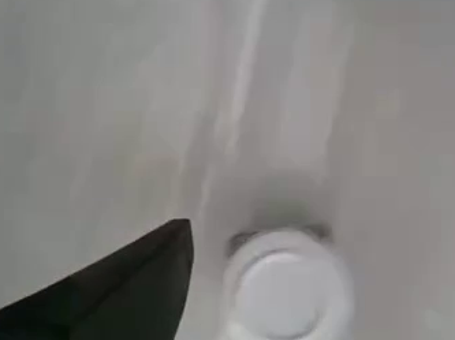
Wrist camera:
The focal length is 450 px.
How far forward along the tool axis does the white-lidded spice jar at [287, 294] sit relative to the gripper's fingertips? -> 3.0 cm
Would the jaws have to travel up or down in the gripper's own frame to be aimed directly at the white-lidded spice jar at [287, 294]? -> down
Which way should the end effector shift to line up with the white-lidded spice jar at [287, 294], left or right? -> left
